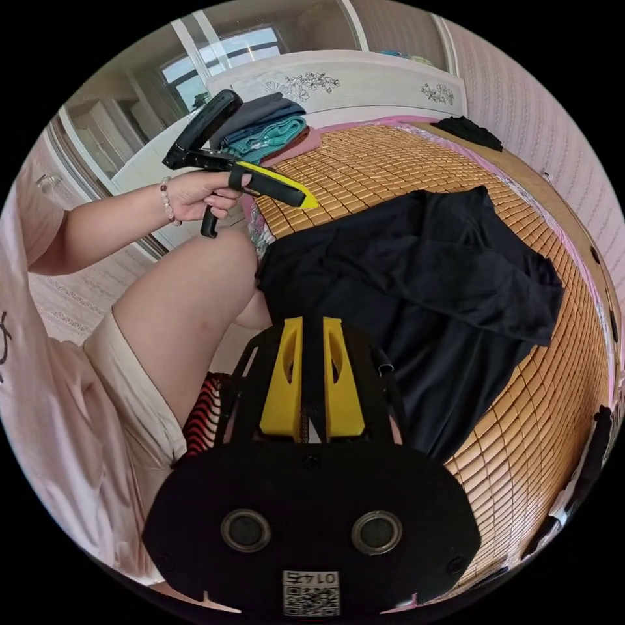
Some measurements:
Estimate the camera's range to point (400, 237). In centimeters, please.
Roughly 27.4 centimeters
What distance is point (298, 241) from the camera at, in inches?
Roughly 12.3 inches
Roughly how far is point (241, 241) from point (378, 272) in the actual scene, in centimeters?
Roughly 24.9 centimeters
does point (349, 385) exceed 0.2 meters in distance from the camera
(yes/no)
No
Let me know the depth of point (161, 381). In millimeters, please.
Roughly 180 millimeters
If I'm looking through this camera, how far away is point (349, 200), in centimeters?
Roughly 34.6 centimeters
